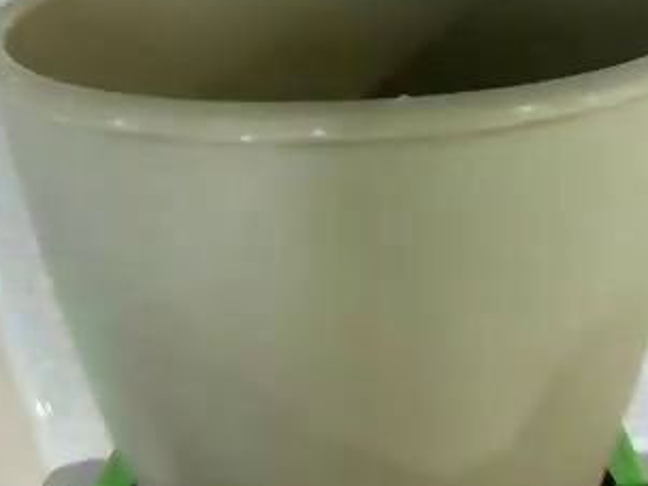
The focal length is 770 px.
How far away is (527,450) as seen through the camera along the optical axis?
8.1 cm

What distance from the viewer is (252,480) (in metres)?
0.083

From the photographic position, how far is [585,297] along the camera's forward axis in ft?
0.236

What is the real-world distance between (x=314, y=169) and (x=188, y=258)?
1.5 cm

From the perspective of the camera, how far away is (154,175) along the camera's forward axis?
0.062 meters

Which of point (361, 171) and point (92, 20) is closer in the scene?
point (361, 171)

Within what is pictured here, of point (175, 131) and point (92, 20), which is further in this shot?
point (92, 20)

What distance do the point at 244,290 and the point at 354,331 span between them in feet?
0.034

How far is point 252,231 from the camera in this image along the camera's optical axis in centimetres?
6.2

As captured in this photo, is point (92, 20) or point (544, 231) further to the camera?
point (92, 20)

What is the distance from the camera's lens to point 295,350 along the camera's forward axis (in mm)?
70

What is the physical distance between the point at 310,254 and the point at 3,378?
11.95 inches

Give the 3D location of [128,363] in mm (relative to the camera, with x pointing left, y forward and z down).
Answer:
(21, 81, 13)

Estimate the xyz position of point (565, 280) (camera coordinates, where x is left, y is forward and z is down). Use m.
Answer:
(-0.022, 0.069, 0.004)

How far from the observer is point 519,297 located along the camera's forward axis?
0.222 ft

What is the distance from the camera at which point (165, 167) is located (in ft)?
0.201

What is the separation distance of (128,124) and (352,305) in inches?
0.95

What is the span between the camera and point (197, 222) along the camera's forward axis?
6.4cm

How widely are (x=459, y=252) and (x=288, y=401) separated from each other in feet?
0.076

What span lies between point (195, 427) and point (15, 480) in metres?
0.320

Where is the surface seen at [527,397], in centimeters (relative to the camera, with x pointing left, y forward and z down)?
(-2.1, 7.6, 1.6)
